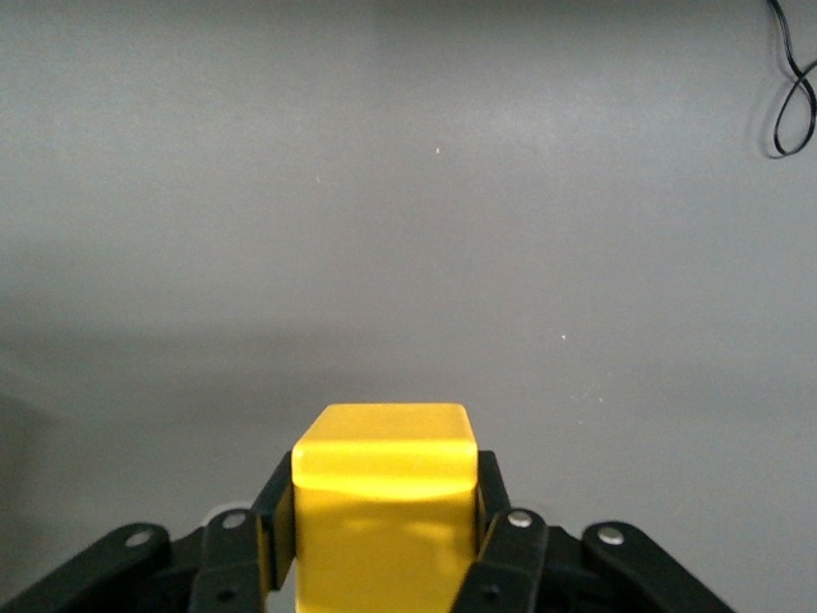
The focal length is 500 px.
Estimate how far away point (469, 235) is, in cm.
50.8
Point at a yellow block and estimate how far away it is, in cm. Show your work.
Position in the image: (384, 473)
Edge pixels: (295, 508), (474, 508)
Span in pixels = 474 - 295 = 179 px
True span ~ 4.8 cm
Depth = focal length * true span / span in pixels = 500 * 4.8 / 179 = 13.4 cm
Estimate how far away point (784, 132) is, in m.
0.482
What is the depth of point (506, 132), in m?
0.485
